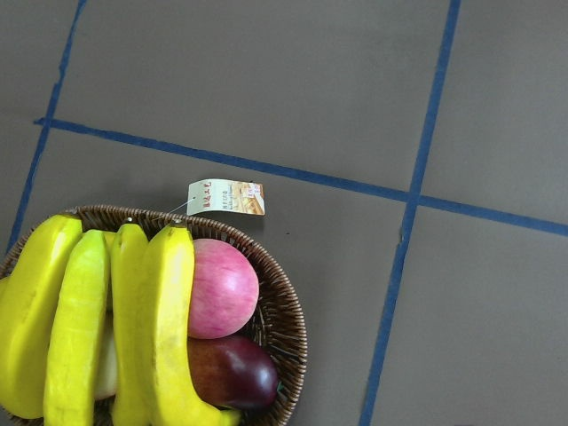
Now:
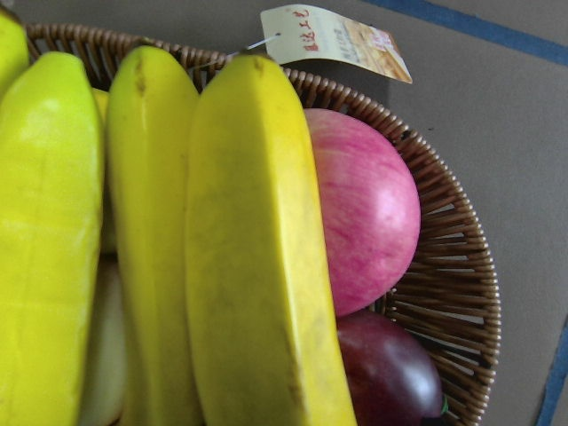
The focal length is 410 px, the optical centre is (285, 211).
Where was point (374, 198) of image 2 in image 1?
[215, 284]
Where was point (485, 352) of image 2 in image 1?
[300, 355]
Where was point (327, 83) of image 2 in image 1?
[212, 222]
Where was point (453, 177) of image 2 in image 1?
[276, 264]
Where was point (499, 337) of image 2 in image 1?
[305, 347]
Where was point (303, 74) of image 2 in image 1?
[201, 218]
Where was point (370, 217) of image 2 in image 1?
[213, 293]
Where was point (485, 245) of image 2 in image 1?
[296, 298]
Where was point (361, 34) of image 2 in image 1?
[241, 190]
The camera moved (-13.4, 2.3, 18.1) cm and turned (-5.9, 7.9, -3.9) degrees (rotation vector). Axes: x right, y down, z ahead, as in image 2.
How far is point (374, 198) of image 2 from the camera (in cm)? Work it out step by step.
Match in image 1: (215, 284)
Lens distortion: small
Without the rotation = (215, 284) rotated by (5.9, -7.9, 3.9) degrees = (153, 236)
Disparity in x = 153 - 374 = -221 px
Pixels from centre = 153 - 285 = -132 px
Depth = (focal length × move right - pixels from centre × move ahead) / disparity = (410 × (-13.4) - (-132) × 18.1) / (-221) = (-5494 - (-2389.2)) / (-221) = -3104.8 / (-221) = 14.0 cm
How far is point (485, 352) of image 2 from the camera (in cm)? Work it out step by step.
Match in image 1: (300, 355)
Lens distortion: small
Without the rotation = (300, 355) rotated by (5.9, -7.9, 3.9) degrees = (236, 309)
Disparity in x = 236 - 485 = -249 px
Pixels from centre = 236 - 285 = -49 px
Depth = (focal length × move right - pixels from centre × move ahead) / disparity = (410 × (-13.4) - (-49) × 18.1) / (-249) = (-5494 - (-886.9)) / (-249) = -4607.1 / (-249) = 18.5 cm
